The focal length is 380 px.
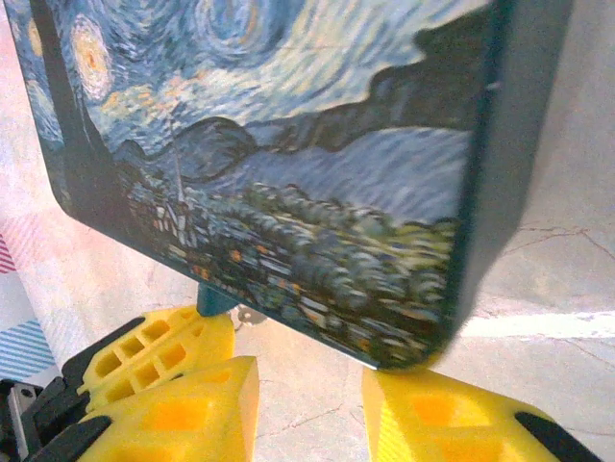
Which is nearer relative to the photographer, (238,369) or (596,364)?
(238,369)

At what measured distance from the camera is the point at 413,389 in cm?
7.2

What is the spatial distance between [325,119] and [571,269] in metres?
0.097

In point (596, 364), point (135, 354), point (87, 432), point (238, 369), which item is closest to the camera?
point (87, 432)

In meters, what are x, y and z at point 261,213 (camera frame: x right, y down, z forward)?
(-0.009, -0.004, 0.085)

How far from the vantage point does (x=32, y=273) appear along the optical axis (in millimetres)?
528

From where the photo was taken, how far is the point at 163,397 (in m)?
0.071

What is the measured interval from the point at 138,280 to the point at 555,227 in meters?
0.293

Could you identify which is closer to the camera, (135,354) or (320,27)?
(320,27)

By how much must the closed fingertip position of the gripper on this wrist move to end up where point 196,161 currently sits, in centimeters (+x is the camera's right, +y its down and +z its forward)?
(-2.8, -5.3, 0.1)

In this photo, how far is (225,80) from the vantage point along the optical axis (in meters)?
0.079

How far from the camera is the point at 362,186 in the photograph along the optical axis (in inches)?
2.64

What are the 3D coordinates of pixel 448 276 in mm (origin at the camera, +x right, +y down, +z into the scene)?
(24, 7, 63)

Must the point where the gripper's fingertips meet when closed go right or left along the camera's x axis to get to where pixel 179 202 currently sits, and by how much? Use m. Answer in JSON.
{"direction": "left", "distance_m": 0.036}

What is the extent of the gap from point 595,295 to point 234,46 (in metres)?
0.122

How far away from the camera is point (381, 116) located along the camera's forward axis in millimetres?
61

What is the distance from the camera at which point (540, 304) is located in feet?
0.404

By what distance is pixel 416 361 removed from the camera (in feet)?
0.238

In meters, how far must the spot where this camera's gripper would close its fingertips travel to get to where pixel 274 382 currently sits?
0.151

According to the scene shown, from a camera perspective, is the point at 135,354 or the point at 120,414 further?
the point at 135,354

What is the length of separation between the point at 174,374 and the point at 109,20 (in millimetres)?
129

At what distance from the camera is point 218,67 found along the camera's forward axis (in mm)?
79

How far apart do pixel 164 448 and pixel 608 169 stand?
0.410 feet

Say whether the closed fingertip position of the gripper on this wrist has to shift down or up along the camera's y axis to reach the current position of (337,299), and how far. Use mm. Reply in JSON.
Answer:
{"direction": "up", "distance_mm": 21}

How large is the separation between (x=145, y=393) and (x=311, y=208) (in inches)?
1.91

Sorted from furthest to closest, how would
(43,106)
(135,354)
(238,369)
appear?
(135,354) > (43,106) > (238,369)

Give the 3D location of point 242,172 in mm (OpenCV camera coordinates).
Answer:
(-14, -13, 85)
